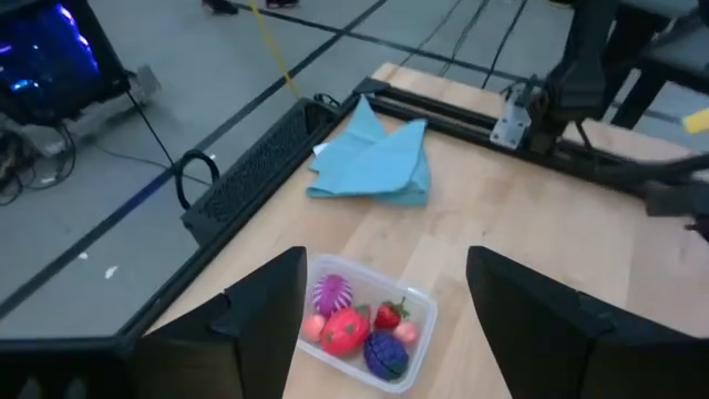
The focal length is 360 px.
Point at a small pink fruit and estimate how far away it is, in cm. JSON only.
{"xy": [314, 321], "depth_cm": 44.2}
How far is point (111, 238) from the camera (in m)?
1.633
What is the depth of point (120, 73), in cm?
210.2
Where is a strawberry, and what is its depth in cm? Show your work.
Location: (392, 311)
Endpoints: (375, 318), (406, 311)
Span in the image = √((406 − 375)² + (318 − 311)²) = 32 px
Real span ≈ 3.9 cm
Depth = focal length × real span / span in the image = 360 × 3.9 / 32 = 43.9 cm
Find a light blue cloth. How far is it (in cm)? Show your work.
Location: (372, 164)
Endpoints: (327, 145), (424, 155)
Span in the image = √((424 − 327)² + (155 − 145)²) = 98 px
Real span ≈ 17.9 cm
Depth = focal length × real span / span in the image = 360 × 17.9 / 98 = 65.8 cm
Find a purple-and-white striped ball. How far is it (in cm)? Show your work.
Location: (334, 289)
Endpoints: (313, 303), (349, 283)
Span in the image = √((349 − 313)² + (303 − 283)²) = 41 px
Real span ≈ 5.2 cm
Depth = focal length × real span / span in the image = 360 × 5.2 / 41 = 45.7 cm
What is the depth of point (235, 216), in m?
0.563
